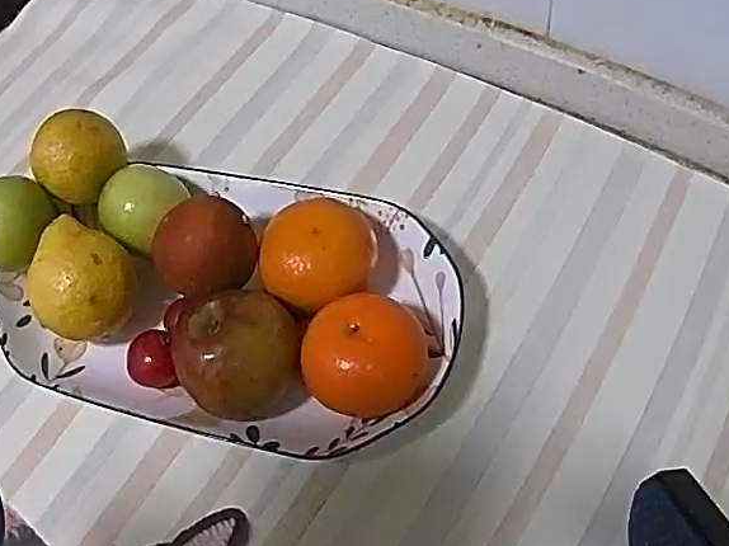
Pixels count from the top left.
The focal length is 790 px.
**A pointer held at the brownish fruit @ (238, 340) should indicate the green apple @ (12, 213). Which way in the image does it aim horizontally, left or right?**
left

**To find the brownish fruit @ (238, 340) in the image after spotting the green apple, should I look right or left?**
right

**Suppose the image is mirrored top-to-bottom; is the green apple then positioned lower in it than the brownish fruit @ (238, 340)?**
yes

